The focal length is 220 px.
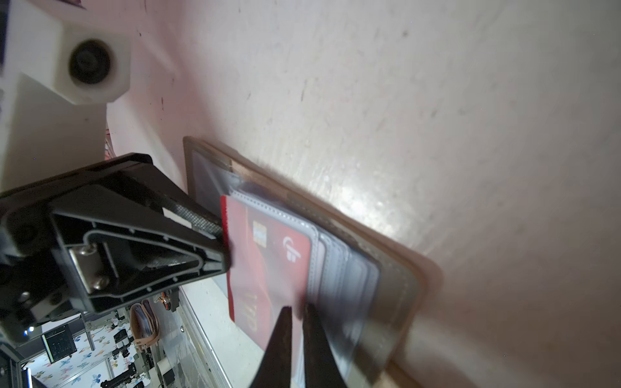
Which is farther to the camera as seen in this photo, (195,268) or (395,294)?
(195,268)

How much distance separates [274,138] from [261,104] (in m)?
0.014

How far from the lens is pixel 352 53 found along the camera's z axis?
6.1cm

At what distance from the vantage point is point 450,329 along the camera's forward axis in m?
0.063

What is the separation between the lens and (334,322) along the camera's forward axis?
0.086 metres

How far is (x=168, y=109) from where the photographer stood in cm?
17.3

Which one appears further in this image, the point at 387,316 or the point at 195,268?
the point at 195,268

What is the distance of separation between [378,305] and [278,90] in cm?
8.1

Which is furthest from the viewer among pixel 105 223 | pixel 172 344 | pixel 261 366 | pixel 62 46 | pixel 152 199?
pixel 172 344

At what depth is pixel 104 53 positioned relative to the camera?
0.098 meters

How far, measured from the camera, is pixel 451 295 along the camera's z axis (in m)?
0.061

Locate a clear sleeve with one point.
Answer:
(339, 262)

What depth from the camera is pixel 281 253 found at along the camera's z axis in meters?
0.095

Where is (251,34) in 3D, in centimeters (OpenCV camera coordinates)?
(-1.9, -5.9, 8.5)

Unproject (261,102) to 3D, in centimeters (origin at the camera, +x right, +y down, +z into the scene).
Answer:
(-1.6, -3.6, 9.1)

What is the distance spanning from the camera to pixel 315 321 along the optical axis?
0.263ft

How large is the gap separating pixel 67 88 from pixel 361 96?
118 millimetres

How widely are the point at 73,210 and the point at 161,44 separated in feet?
0.385
